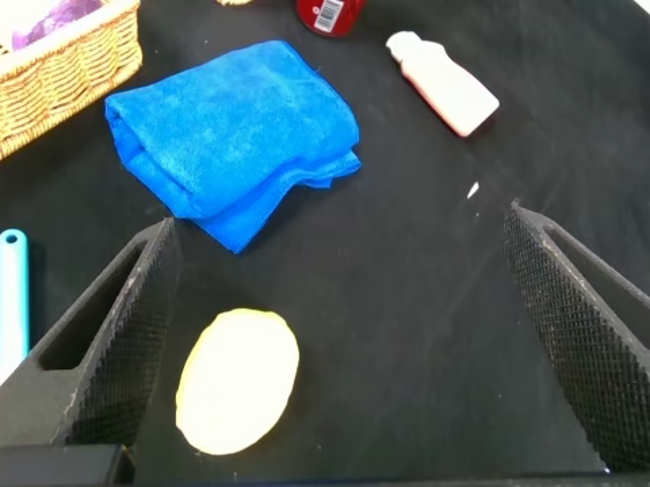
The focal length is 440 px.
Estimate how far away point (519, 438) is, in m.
0.31
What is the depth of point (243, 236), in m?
0.29
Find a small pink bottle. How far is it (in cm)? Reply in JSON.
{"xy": [457, 95], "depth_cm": 39.2}
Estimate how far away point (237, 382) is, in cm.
22.7
